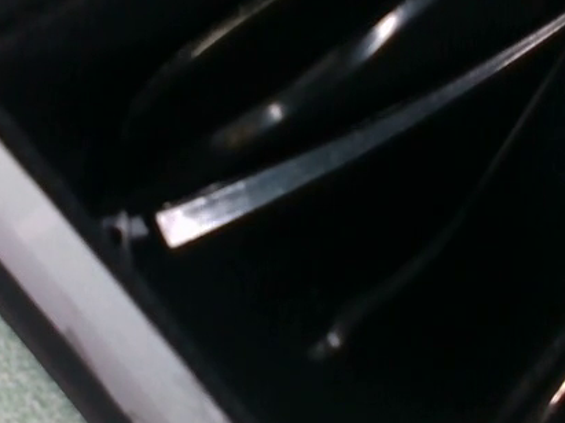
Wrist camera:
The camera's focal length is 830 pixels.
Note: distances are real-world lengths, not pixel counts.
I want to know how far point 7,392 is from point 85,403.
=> 1.1 cm.
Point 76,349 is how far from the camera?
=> 9.6 cm.
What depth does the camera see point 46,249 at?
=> 8.1 cm.
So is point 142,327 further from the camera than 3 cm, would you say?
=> Yes.
